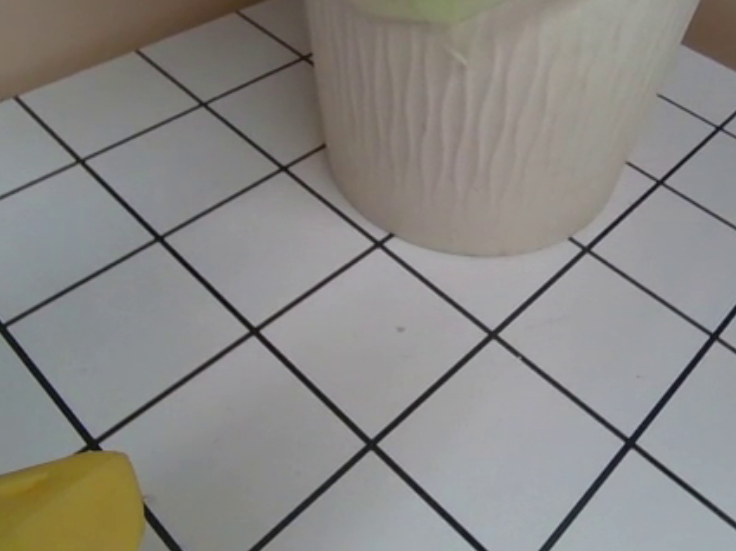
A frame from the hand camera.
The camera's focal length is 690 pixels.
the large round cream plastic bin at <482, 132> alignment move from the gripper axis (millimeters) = right: 6 / down: 45
